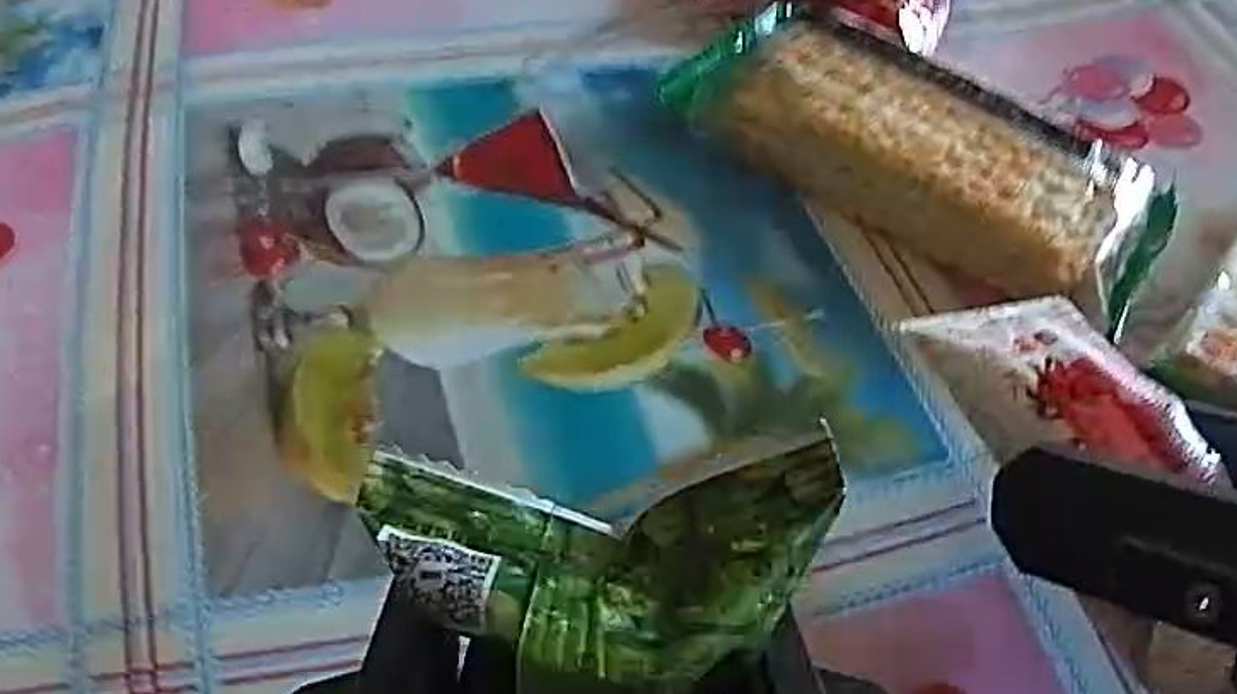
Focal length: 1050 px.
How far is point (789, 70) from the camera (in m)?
0.223
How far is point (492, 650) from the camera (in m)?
0.107
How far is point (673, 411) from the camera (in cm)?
18.2
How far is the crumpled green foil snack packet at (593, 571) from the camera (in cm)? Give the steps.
Physical span ≈ 4.2 cm
Edges: (399, 579), (812, 563)
Apparent span = √((812 − 399)² + (579 − 563)²) = 413 px
Distance = focal length × physical span ÷ apparent span = 1050 × 4.2 ÷ 413 = 10.7 cm
